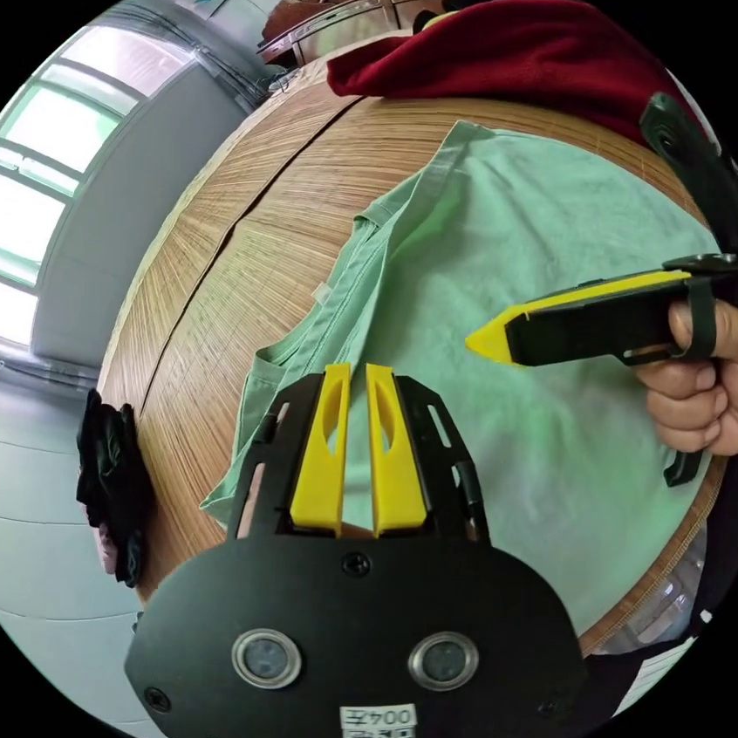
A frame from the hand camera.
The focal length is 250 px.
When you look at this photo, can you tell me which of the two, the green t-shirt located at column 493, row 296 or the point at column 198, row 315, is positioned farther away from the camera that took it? The point at column 198, row 315
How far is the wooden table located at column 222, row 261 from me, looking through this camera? 42.5 cm
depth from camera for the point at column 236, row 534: 5.3 cm
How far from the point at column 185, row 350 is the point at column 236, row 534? 50.1 cm
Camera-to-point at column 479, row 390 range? 19.3 cm
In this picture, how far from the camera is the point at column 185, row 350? 41.5 cm
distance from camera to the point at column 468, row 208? 22.8 cm
